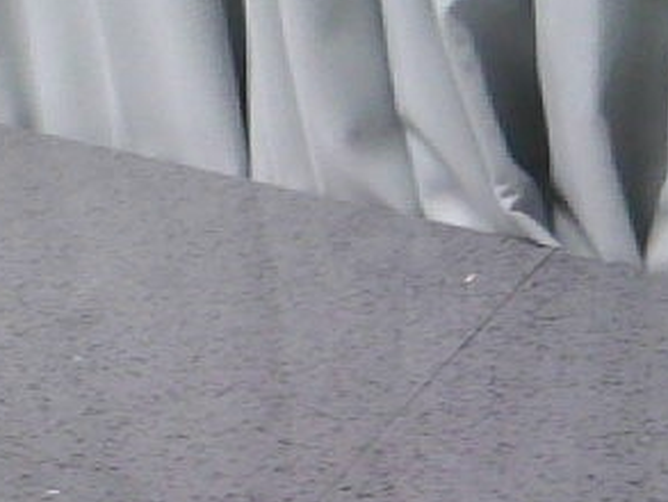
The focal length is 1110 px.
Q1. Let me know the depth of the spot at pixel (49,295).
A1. approx. 22.5 in

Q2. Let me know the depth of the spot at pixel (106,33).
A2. approx. 27.4 in

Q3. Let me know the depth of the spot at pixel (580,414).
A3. approx. 18.0 in

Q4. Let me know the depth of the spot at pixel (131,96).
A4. approx. 27.9 in

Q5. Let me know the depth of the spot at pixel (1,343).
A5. approx. 21.0 in

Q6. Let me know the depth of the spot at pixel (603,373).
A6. approx. 18.9 in

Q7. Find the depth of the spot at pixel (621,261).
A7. approx. 22.0 in

